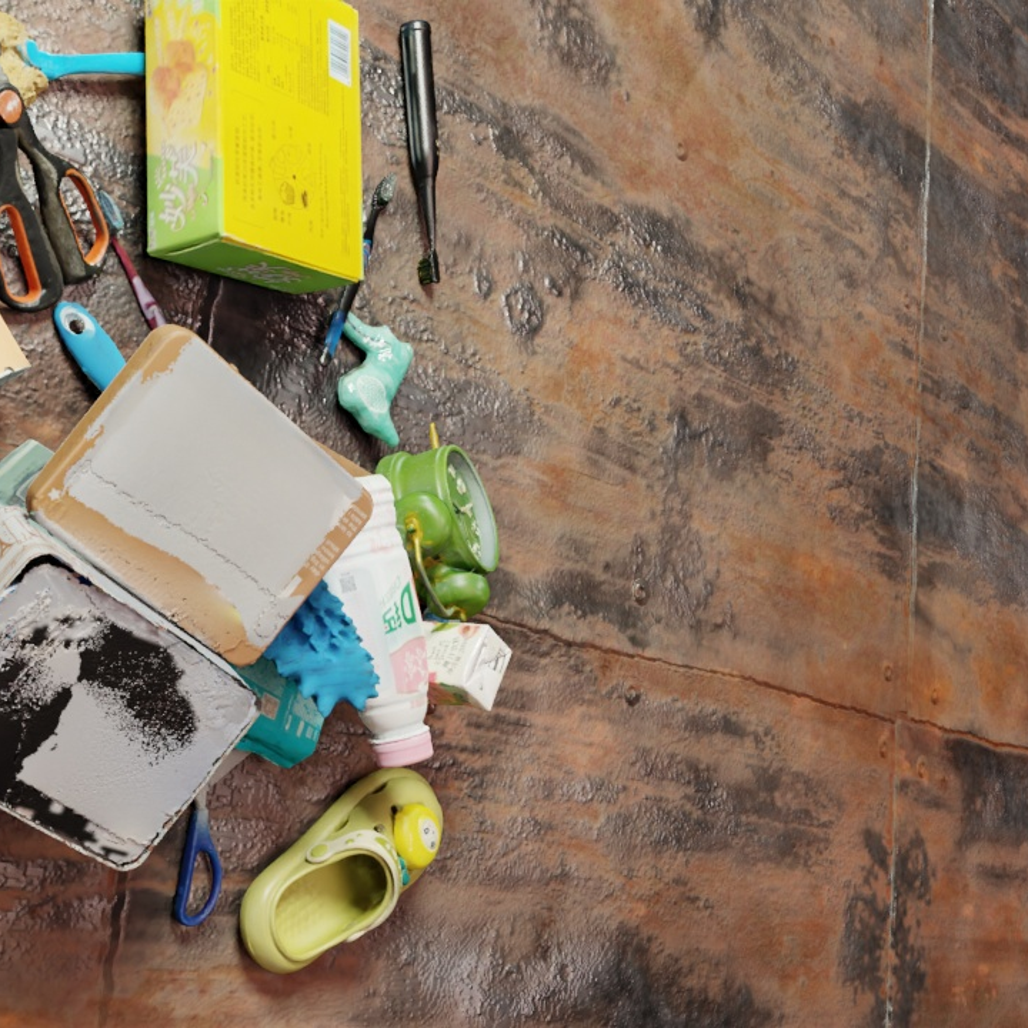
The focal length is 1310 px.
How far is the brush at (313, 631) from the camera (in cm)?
84.0
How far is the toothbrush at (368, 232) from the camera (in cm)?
100.9
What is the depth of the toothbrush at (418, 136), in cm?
106.5
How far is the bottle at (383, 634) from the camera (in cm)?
90.2
